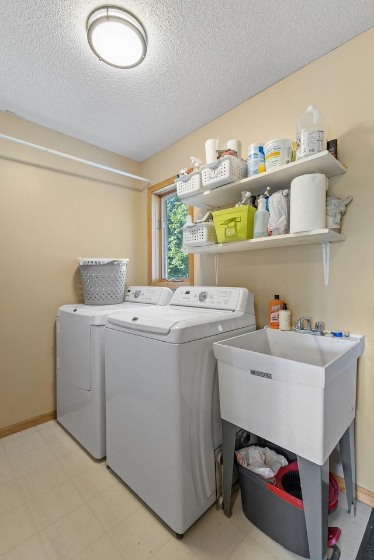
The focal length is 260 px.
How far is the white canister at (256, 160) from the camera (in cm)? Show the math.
Endpoints: (254, 143), (256, 174)
Actual size ~ 18.8 cm
Size in pixels = sqrt((256 - 254)**2 + (174 - 143)**2) = 31 px
Depth = focal length * actual size / size in pixels = 260 * 18.8 / 31 = 157.7 cm
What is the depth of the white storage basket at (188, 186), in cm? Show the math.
Endpoints: (176, 189), (201, 181)
Actual size ~ 18.5 cm
Size in pixels = sqrt((201 - 176)**2 + (189 - 181)**2) = 26 px
Depth = focal length * actual size / size in pixels = 260 * 18.5 / 26 = 185.0 cm
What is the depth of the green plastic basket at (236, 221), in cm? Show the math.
Endpoints: (213, 221), (254, 221)
Actual size ~ 25.2 cm
Size in pixels = 254 - 213 = 41 px
Depth = focal length * actual size / size in pixels = 260 * 25.2 / 41 = 159.8 cm
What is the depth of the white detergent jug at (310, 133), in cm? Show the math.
Endpoints: (310, 105), (310, 155)
Actual size ~ 24.8 cm
Size in pixels = 155 - 105 = 50 px
Depth = focal length * actual size / size in pixels = 260 * 24.8 / 50 = 129.0 cm
